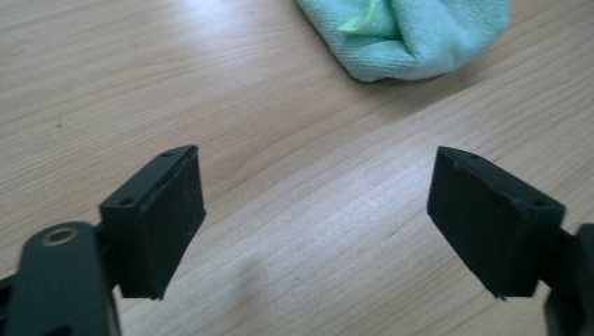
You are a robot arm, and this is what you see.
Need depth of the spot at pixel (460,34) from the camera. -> 0.173 m
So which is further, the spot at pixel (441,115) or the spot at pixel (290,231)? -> The spot at pixel (441,115)
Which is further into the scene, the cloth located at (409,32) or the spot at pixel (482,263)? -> The cloth located at (409,32)
